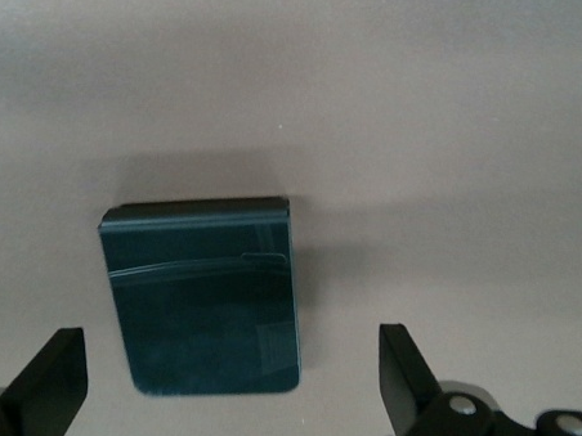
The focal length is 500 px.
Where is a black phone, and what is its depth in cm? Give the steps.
Location: (202, 287)
Endpoints: (115, 305), (293, 292)
Size in the image = sqrt((293 - 115)^2 + (305 - 292)^2) = 178 px
Physical size ≈ 6.8 cm
Depth = focal length * physical size / size in the image = 500 * 6.8 / 178 = 19.1 cm
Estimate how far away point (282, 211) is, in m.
0.179
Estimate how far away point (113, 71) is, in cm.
17.9
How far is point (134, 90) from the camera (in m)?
0.181
